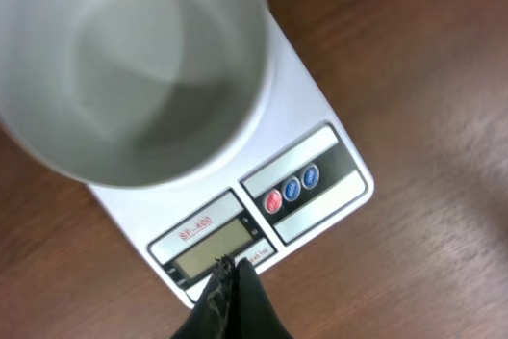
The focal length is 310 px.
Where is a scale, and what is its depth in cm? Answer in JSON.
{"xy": [292, 184], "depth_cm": 20.2}
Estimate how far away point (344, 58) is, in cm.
21.3
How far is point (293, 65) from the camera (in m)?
0.19
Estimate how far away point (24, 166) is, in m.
0.22
